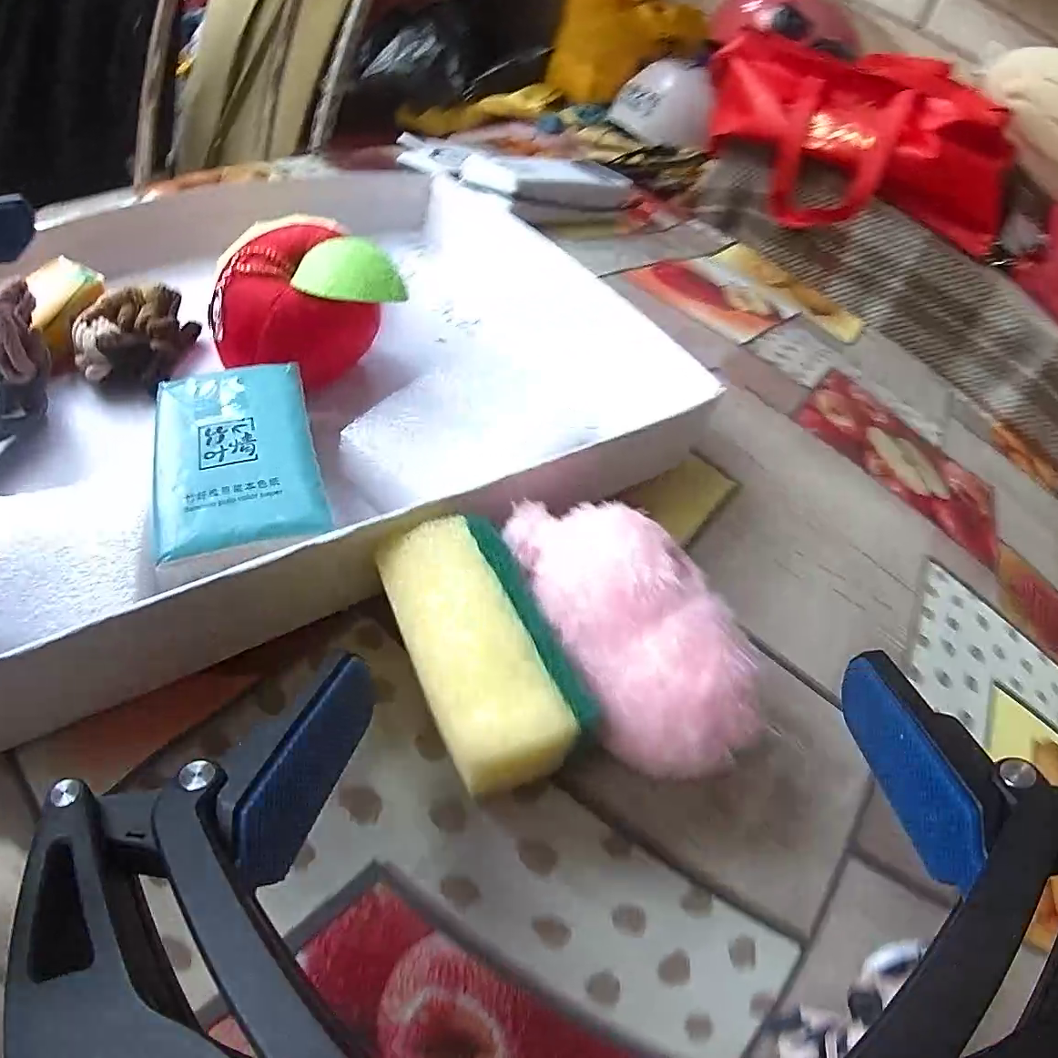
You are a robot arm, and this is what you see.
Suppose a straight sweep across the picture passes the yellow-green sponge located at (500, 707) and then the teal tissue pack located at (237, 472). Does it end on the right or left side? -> left
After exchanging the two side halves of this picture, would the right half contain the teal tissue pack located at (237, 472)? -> yes
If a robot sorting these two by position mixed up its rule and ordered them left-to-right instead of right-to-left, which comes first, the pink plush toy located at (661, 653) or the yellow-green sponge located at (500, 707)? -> the yellow-green sponge
